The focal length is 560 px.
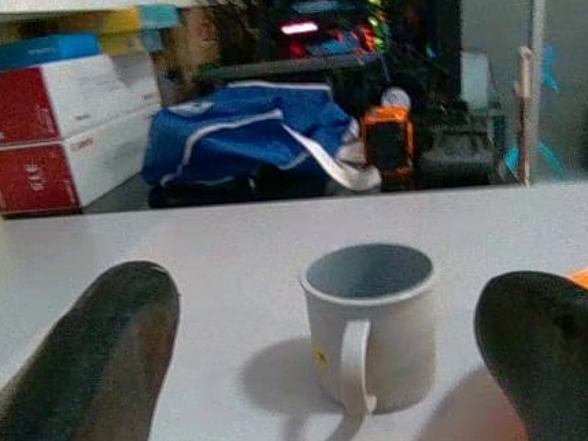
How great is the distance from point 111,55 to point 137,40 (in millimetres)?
52

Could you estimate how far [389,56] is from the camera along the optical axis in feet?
3.459

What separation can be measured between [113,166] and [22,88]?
7.16 inches

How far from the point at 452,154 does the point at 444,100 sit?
1.293 ft

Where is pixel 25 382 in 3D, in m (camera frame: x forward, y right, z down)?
(0.061, -0.030, 0.018)

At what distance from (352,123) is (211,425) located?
2.179 ft

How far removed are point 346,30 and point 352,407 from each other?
1.098m

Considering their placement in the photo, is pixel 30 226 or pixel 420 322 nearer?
pixel 420 322

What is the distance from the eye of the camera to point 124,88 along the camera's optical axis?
0.972 meters

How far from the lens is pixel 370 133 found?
30.73 inches

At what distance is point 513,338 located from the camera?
0.090 meters

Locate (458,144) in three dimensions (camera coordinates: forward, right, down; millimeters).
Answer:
(764, 222, -102)

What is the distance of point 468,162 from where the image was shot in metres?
0.718

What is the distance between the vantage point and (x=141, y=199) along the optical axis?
0.884m

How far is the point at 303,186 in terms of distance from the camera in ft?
2.669

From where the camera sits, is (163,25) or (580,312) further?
(163,25)

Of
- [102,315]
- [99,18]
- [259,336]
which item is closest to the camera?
[102,315]

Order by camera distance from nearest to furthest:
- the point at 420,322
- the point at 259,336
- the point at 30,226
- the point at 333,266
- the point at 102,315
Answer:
the point at 102,315, the point at 420,322, the point at 333,266, the point at 259,336, the point at 30,226

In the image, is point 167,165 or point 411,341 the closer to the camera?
point 411,341

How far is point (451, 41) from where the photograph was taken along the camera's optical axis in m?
1.133

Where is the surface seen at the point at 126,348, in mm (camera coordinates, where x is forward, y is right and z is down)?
(73, -22, 17)

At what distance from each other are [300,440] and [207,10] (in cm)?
111.3

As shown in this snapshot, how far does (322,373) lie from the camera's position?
333mm
